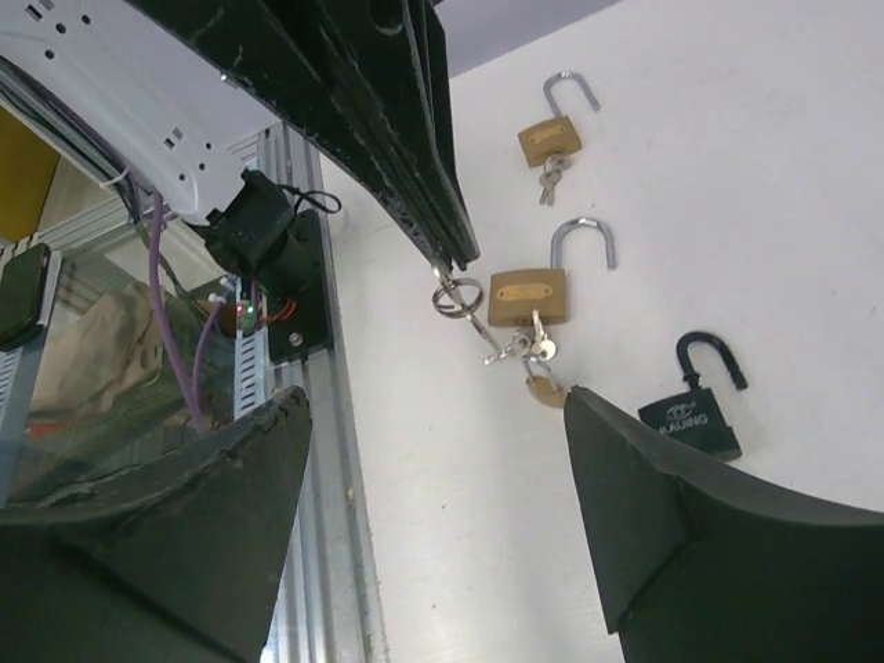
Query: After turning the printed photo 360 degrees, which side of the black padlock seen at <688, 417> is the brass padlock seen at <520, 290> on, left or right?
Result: left
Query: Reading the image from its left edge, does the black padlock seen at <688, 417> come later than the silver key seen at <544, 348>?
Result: yes
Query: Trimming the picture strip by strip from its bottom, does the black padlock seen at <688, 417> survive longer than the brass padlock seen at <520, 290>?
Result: no
